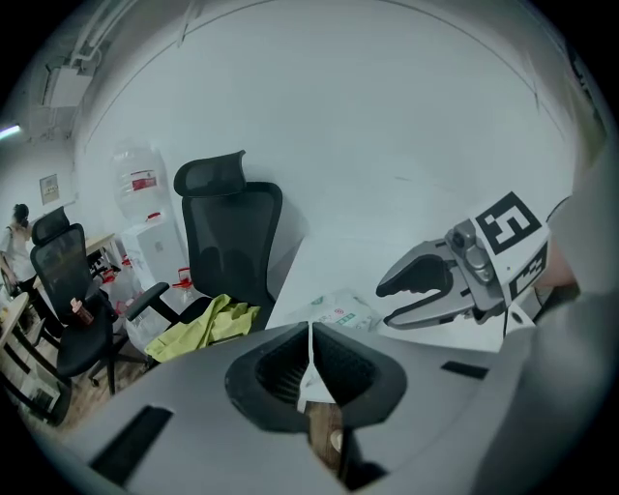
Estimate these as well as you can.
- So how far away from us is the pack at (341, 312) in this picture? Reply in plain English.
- I'd say 254 mm.
